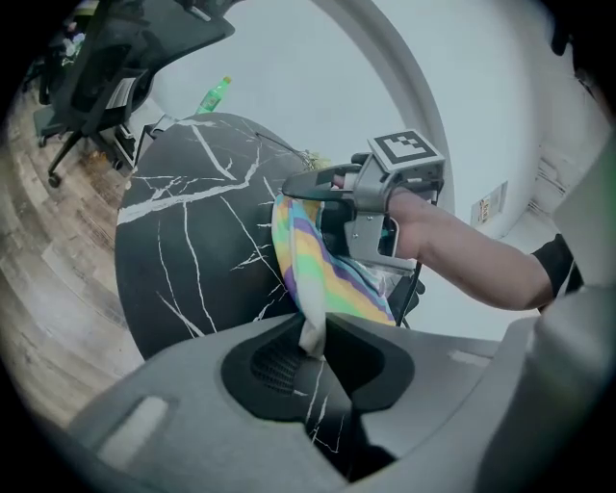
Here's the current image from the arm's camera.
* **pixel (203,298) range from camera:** 78 mm.
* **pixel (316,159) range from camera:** 390 mm.
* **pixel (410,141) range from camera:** 119 mm.
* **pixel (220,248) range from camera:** 106 mm.
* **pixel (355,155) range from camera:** 139 mm.
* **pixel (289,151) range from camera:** 424 mm.
